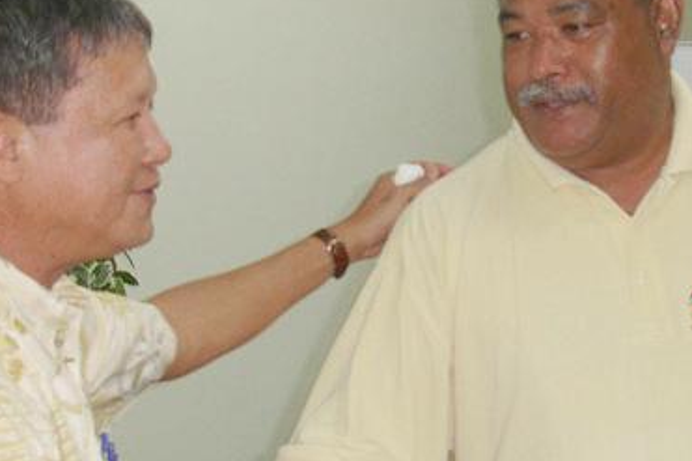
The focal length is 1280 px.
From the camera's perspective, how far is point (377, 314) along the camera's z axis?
6.57 ft

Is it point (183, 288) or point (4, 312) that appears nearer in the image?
point (4, 312)

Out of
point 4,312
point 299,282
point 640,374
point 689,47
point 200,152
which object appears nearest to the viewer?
point 4,312

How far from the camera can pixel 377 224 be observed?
2.29 metres

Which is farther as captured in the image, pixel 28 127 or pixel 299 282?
pixel 299 282

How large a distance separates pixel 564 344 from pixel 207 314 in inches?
22.6

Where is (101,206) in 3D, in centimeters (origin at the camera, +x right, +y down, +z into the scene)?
(-29, -3, 150)

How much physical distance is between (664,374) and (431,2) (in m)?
3.11

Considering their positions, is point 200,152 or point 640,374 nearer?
point 640,374

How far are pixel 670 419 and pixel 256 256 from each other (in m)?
2.88

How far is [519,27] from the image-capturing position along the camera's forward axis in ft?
6.75

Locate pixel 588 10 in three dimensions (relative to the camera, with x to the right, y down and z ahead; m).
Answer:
(0.39, -0.35, 2.04)

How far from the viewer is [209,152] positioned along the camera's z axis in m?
4.54

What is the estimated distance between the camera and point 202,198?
4.55 metres

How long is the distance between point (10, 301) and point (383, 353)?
769 mm

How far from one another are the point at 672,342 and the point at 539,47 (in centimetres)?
51

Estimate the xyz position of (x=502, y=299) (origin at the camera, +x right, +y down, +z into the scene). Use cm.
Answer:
(24, 11, 196)

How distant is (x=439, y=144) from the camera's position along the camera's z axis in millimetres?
4853

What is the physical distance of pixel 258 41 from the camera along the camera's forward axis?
4.59 m

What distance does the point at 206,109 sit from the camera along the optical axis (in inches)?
178

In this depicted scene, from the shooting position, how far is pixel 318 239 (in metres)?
2.25

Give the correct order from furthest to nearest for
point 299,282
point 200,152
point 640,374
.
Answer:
point 200,152 → point 299,282 → point 640,374

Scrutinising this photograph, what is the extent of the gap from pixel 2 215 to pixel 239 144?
124 inches
